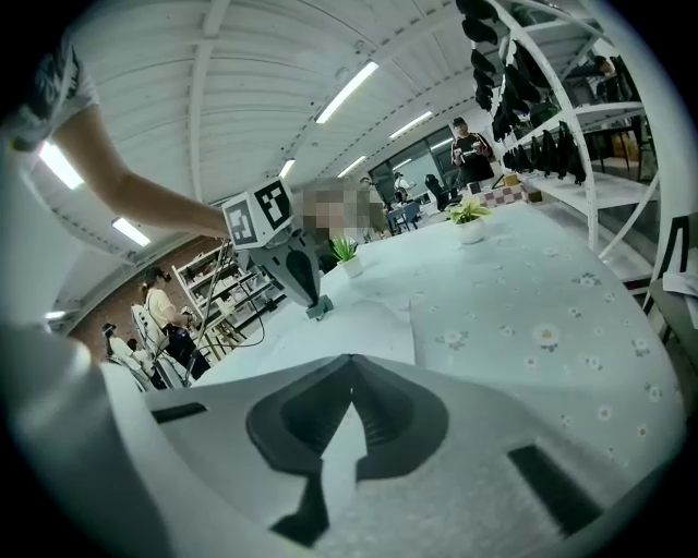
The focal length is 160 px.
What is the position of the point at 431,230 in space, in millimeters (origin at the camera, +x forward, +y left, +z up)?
(479, -252, 141)

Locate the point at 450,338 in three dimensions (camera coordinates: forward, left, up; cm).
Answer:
(13.1, -9.1, -5.8)

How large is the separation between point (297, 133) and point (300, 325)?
3.720 m

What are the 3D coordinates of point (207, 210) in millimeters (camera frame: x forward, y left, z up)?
(176, 201, 90)

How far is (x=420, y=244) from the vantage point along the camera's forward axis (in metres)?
0.409

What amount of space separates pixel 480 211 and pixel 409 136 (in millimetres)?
5934

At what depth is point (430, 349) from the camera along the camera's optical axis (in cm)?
13.2

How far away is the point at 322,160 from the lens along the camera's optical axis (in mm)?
4144

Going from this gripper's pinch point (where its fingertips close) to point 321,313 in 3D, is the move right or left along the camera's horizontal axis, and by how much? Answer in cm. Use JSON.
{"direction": "left", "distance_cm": 4.6}

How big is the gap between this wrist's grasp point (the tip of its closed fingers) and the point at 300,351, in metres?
0.149

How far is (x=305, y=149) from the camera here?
127.39 inches

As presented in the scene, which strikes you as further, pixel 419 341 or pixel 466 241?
pixel 466 241

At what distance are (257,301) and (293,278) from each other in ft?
13.924

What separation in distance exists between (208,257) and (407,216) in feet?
15.224

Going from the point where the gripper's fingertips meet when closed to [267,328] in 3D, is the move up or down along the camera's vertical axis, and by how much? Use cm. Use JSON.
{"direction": "down", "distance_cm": 8.3}

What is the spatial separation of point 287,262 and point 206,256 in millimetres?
4371

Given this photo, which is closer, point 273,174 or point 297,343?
point 297,343

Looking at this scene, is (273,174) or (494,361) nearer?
(494,361)

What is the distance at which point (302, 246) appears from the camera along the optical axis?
268mm

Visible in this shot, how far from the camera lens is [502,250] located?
200 mm

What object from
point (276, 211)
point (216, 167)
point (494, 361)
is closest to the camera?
point (494, 361)

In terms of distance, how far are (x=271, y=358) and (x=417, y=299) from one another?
249 mm

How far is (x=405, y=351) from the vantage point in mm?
144

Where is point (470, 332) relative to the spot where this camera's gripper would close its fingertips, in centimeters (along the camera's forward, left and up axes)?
(1.7, -11.4, 0.1)

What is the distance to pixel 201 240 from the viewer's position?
126.20 inches

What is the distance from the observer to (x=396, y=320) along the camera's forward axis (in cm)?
19.2

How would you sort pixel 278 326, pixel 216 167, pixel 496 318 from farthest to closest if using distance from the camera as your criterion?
pixel 216 167
pixel 278 326
pixel 496 318
